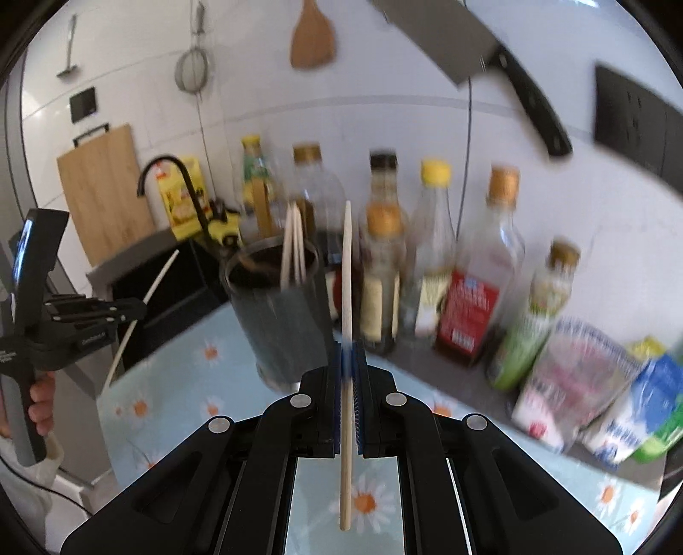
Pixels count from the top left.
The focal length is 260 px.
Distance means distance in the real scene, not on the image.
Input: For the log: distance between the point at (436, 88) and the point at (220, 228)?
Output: 62.2 centimeters
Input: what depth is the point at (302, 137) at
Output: 40.4 centimeters
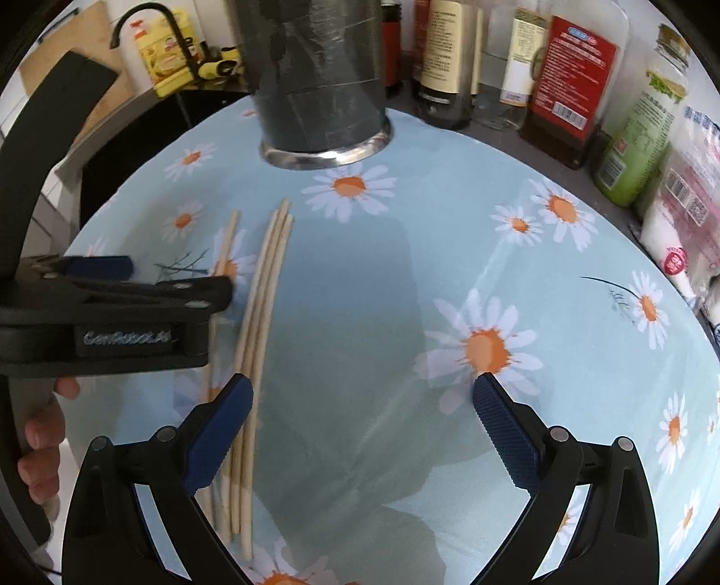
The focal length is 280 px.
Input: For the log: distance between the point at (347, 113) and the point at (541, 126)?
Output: 18.4 centimeters
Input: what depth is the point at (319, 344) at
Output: 12.8 centimeters
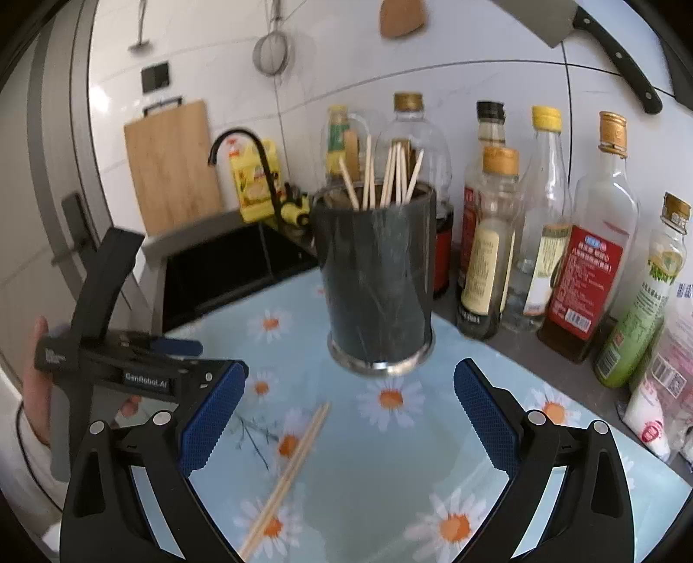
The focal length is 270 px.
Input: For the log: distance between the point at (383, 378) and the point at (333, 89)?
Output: 55.6 centimeters
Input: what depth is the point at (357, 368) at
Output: 25.7 centimeters
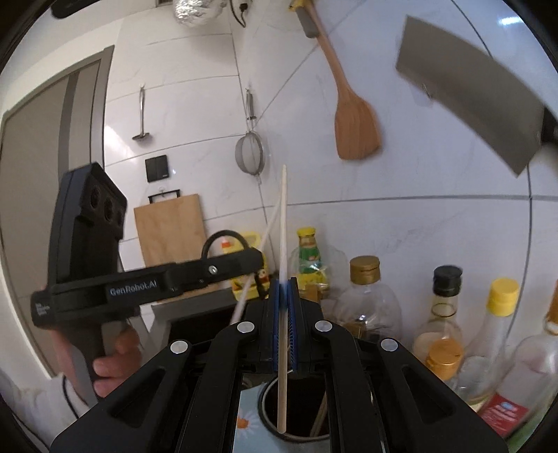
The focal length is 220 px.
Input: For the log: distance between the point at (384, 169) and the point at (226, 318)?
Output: 69.6 centimeters
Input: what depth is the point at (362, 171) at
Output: 29.9 centimeters
